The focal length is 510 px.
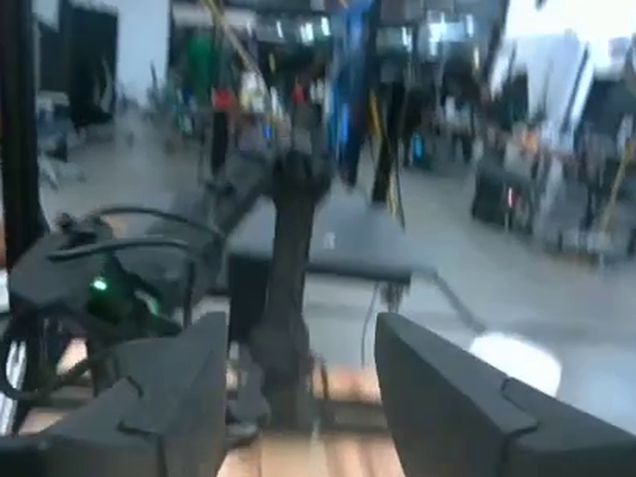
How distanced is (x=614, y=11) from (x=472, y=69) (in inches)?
52.75

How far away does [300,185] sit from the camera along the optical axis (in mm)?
597

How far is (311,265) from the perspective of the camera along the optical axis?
1042 millimetres

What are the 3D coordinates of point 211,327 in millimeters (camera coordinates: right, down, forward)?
(-20, 17, 94)

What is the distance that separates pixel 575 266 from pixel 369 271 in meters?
4.112

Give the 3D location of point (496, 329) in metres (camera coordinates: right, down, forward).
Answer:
(1.074, 0.555, 3.219)

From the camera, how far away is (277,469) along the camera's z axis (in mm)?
676

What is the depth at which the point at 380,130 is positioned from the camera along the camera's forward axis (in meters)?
1.440

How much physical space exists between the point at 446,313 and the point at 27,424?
2948mm

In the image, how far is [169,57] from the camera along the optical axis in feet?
17.164

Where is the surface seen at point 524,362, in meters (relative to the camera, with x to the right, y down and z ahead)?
(0.247, 0.150, 0.642)

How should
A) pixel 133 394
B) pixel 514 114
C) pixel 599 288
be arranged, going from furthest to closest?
1. pixel 514 114
2. pixel 599 288
3. pixel 133 394

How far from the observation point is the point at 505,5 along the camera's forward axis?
220.34 inches

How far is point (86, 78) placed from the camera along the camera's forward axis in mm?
5085

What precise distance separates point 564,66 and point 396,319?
20.052 feet

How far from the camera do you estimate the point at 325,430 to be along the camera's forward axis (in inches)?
29.93

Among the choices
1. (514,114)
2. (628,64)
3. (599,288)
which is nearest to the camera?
(599,288)

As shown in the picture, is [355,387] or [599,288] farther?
[599,288]

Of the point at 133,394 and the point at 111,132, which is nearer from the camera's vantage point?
the point at 133,394

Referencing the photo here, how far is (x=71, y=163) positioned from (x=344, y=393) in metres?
5.130

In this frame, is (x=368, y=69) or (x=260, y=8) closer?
(x=368, y=69)

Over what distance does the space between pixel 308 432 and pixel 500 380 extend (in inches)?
28.49

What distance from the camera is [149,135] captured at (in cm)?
547.5
